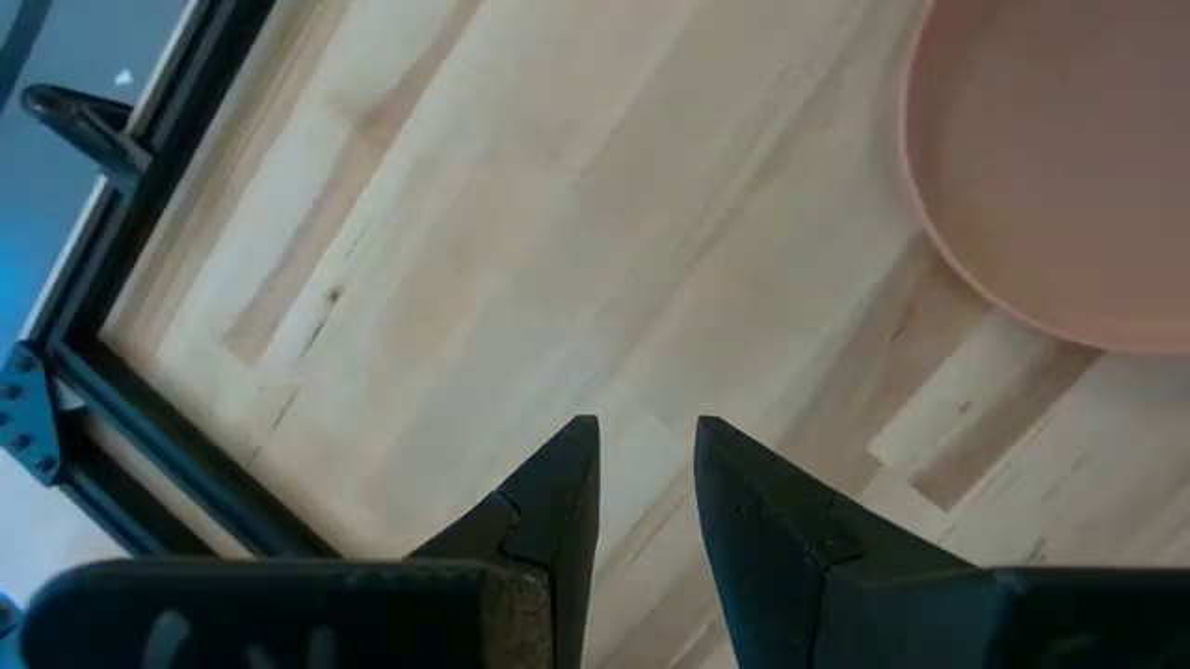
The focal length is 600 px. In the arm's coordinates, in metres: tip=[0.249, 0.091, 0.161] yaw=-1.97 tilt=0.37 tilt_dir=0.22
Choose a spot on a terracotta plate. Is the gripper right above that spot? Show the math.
Terracotta plate: at (1047, 84)
Spot straight below the gripper: (705, 362)
Gap right in the image ≈ 0.137 m
Gap up in the image ≈ 0.114 m
Image right, in the arm's axes = (cos(yaw), sin(yaw)) = (cos(-1.97), sin(-1.97)) = (-0.389, -0.921)
Image up, in the arm's axes = (-sin(yaw), cos(yaw)) = (0.921, -0.389)
Move = gap right · image right + gap up · image up = 0.137 · (-0.389, -0.921) + 0.114 · (0.921, -0.389) = (0.052, -0.171) m
Goal = tip + move = (0.249, 0.091) + (0.052, -0.171) = (0.301, -0.080) m
Distance to move = √(0.052² + (-0.171)²) = 0.179 m
Lined up (within 0.02 m)? 0.179 ≥ 0.02, so no
